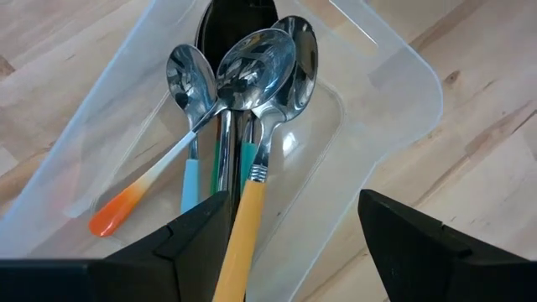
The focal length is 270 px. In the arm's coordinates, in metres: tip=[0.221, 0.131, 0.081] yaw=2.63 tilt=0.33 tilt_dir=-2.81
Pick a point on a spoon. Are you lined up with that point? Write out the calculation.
Spoon: at (256, 65)
Where the gripper would land: (268, 177)
Offset right in the picture ≈ -0.007 m
Offset up in the picture ≈ 0.062 m
Picture right, in the arm's axes = (cos(yaw), sin(yaw)) = (cos(2.63), sin(2.63)) = (-0.872, 0.490)
Picture up, in the arm's axes = (-sin(yaw), cos(yaw)) = (-0.490, -0.872)
Move = offset right × picture right + offset up × picture up = -0.007 × (-0.872, 0.490) + 0.062 × (-0.490, -0.872) = (-0.024, -0.057) m
Target = tip + move = (0.221, 0.131) + (-0.024, -0.057) = (0.197, 0.074) m
Length of the move = √((-0.024)² + (-0.057)²) = 0.062 m
Lined up (within 0.02 m)? 0.062 ≥ 0.02, so no
